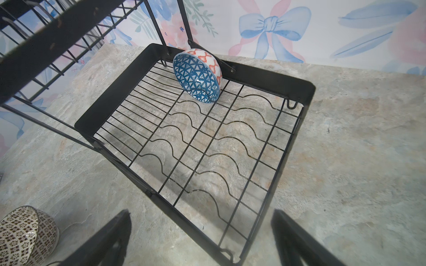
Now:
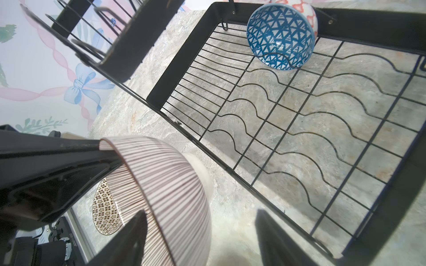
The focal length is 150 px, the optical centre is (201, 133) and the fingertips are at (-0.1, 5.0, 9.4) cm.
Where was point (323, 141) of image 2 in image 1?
[231, 160]
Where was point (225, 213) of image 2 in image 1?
[151, 239]
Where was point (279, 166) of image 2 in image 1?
[200, 185]
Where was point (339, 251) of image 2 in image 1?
[238, 255]
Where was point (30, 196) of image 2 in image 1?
out of view
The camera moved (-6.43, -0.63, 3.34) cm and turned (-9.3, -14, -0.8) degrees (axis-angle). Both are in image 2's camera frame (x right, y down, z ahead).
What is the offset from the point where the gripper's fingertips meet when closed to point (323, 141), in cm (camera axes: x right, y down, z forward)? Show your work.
Same point in image 1: (231, 160)
Lens distortion: small
Without the rotation = (231, 160) rotated by (9.3, 14, 0.8) degrees = (271, 137)
Parallax in x = 271 − 323 = -52 px
Pixels from centre = 271 − 201 = 70 px
Depth = (focal length × move right − pixels from centre × move ahead) ÷ parallax = (150 × (-6.43) − 70 × 3.34) ÷ (-52) = (-964.5 − 233.8) ÷ (-52) = -1198.3 ÷ (-52) = 23.0 cm
Right of the camera = (x − centre x) × depth ÷ focal length = (323 − 201) × 23.0 ÷ 150 = 18.7 cm
Down from the camera = (y − centre y) × depth ÷ focal length = (141 − 133) × 23.0 ÷ 150 = 1.2 cm
Offset = (right, down, depth) − fingertips = (18.7, 1.2, 23.0) − (-0.1, 5.0, 9.4) = (18.8, -3.8, 13.6) cm
If I closed now, would that point be between the fingertips? no
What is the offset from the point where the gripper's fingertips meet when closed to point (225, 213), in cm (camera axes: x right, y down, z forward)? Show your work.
Same point in image 1: (151, 239)
Lens distortion: small
Without the rotation = (151, 239) rotated by (9.3, 14, 0.8) degrees = (191, 202)
Parallax in x = 191 − 225 = -34 px
Pixels from centre = 191 − 201 = -10 px
Depth = (focal length × move right − pixels from centre × move ahead) ÷ parallax = (150 × (-6.43) − (-10) × 3.34) ÷ (-34) = (-964.5 − (-33.4)) ÷ (-34) = -931.1 ÷ (-34) = 27.4 cm
Right of the camera ≈ 4.3 cm
Down from the camera ≈ 13.8 cm
Offset = (right, down, depth) − fingertips = (4.3, 13.8, 27.4) − (-0.1, 5.0, 9.4) = (4.4, 8.8, 18.0) cm
If I closed now, would that point be between the fingertips? no
